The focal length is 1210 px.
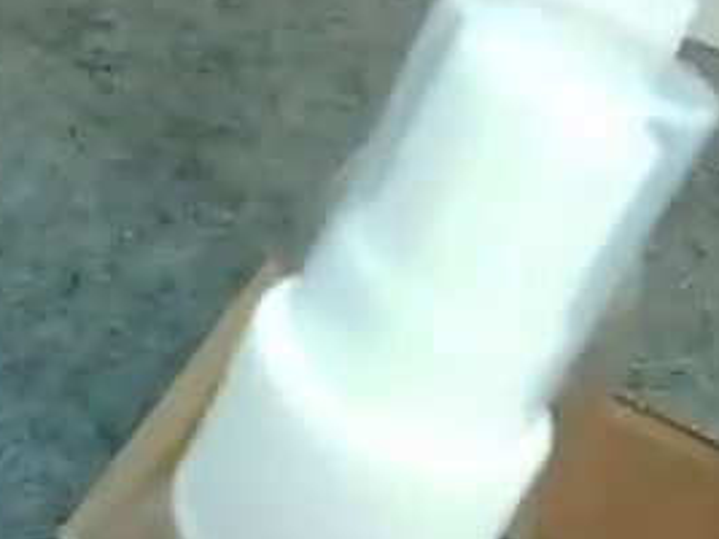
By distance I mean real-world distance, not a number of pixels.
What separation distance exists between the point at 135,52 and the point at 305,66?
0.128 ft

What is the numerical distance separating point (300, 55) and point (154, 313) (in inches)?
3.22

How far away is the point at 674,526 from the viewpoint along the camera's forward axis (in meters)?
0.193

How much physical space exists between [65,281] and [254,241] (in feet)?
0.128

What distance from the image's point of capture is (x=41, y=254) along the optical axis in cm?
23.9

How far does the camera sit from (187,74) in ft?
0.907

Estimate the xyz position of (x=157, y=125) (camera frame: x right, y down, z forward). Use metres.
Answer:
(-0.044, -0.032, 0.265)

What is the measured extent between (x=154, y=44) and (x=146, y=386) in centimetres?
9.4

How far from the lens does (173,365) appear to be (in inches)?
8.92

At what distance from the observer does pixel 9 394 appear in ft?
0.715

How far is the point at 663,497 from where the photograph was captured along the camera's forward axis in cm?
19.0

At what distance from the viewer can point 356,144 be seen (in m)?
0.269

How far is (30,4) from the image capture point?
285 mm

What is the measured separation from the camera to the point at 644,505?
0.633 ft

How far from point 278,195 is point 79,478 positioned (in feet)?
0.255

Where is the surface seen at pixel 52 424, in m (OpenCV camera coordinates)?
(-0.055, 0.028, 0.215)

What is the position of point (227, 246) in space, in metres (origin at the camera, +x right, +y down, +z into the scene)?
(-0.027, -0.005, 0.247)
